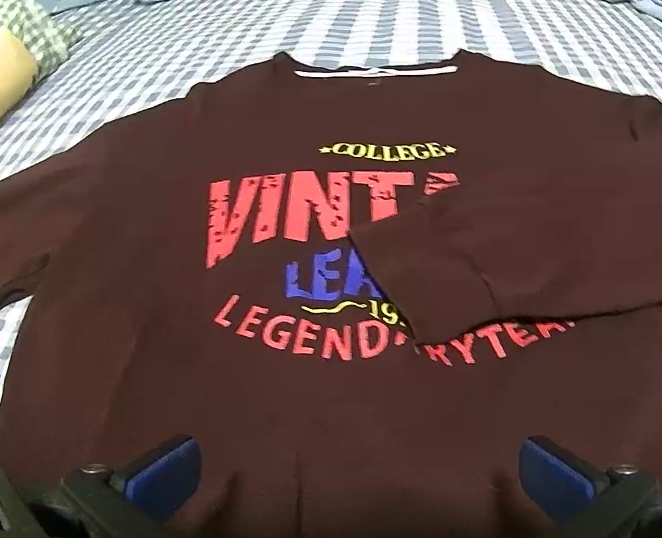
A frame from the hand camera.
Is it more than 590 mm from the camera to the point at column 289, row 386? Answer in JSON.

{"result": false}

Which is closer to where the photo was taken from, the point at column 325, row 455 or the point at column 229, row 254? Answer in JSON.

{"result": "point at column 325, row 455"}

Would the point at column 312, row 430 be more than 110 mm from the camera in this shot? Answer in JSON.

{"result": true}

